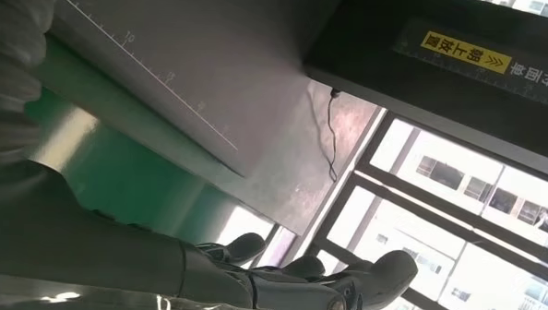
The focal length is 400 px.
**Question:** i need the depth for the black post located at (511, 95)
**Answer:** 36.1 cm.

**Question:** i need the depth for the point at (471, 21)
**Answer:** 39.7 cm.

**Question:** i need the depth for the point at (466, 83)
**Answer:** 38.1 cm.

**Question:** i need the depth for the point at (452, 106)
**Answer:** 38.0 cm.

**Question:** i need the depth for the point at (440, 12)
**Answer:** 41.3 cm.

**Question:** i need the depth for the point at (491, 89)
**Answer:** 37.0 cm.

